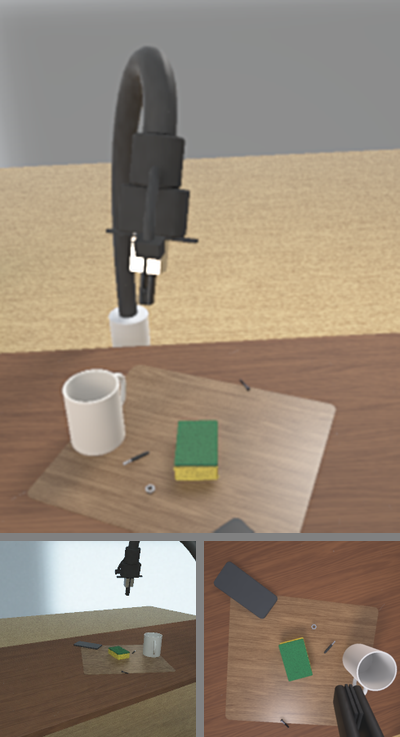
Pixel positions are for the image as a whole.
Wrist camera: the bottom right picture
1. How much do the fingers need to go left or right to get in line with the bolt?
Compared with the fingertips, the bolt sits off to the side by 9.8 cm left.
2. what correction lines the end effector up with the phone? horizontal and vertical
The alignment correction needed for the phone in the tool frame is 19.0 cm left and 3.9 cm up.
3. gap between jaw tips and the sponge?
The distance from the fingertips to the sponge is 28.1 cm.
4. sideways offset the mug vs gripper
The left/right gap between the gripper fingers and the mug measures 15.5 cm right.
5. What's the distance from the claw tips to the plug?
From the end effector fingertips to the plug it is 30.4 cm.
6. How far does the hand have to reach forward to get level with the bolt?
The along-axis distance from the fingertips to the bolt works out to 20.5 cm.
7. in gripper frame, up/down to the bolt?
In the eye-in-hand camera, the up/down gap between the gripper's aim and the bolt is 32.9 cm down.
